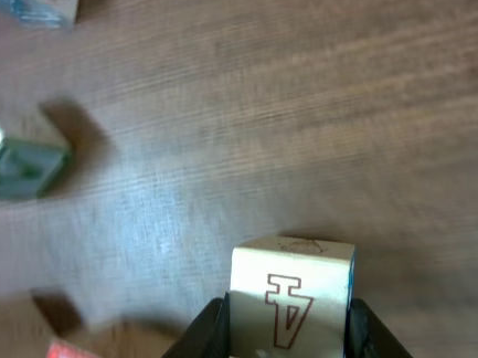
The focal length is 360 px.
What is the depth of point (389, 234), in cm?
11.6
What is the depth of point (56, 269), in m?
0.14
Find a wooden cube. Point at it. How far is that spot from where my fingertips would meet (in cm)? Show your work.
Where the fingertips would meet: pixel (288, 316), depth ≈ 9.5 cm
Wooden cube: pixel (290, 272), depth ≈ 8.9 cm
Ahead = object depth − fingertip depth = 8.9 − 9.5 = -0.6 cm
Right of the fingertips ≈ 0.1 cm
Down from the fingertips ≈ -1.3 cm
Total distance = √(ahead² + right² + down²) = √((-0.6)² + 0.1² + (-1.3)²) = 1.4 cm
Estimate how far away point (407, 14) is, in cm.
11.9
